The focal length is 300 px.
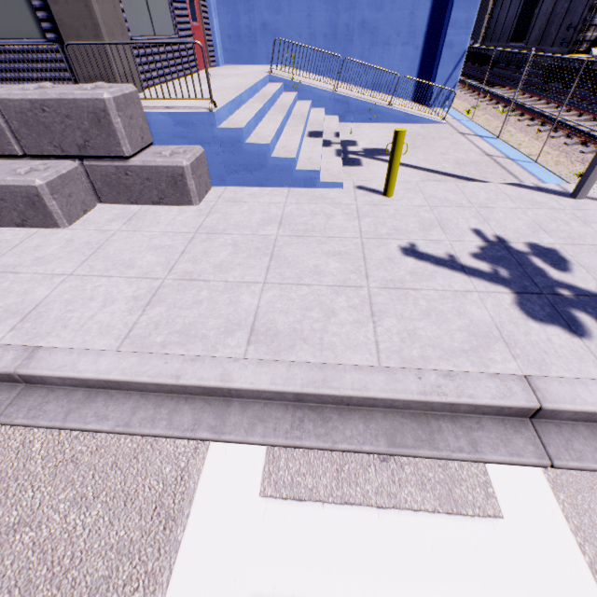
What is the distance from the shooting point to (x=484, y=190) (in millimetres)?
6168

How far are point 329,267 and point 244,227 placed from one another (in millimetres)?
1818

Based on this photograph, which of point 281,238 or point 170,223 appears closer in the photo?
point 281,238

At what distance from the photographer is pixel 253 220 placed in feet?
17.5

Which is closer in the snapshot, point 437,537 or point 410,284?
point 437,537

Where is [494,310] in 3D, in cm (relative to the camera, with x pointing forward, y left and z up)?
(356, -234, -14)

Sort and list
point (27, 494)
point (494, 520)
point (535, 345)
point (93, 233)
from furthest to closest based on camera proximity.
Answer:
point (93, 233) → point (535, 345) → point (27, 494) → point (494, 520)

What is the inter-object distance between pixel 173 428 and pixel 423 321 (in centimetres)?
284

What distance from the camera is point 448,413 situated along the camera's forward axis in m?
2.81

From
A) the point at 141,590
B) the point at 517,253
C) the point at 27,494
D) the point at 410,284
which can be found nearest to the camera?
the point at 141,590

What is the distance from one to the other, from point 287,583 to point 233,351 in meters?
1.88

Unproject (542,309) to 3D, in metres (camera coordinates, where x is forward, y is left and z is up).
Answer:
(3.56, -2.91, -0.13)

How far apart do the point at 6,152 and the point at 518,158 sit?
453 inches

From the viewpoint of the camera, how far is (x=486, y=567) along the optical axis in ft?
6.76

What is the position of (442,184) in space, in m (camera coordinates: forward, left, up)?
(6.45, -3.12, 2.47)

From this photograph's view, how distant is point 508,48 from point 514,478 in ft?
85.7

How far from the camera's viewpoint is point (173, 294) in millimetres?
3848

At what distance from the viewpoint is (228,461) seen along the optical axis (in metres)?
2.59

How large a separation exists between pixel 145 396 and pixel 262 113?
7.13 m

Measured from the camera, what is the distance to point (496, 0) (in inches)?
798

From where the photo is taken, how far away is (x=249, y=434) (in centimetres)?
269

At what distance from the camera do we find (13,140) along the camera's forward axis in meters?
5.24

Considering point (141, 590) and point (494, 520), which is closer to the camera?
point (141, 590)
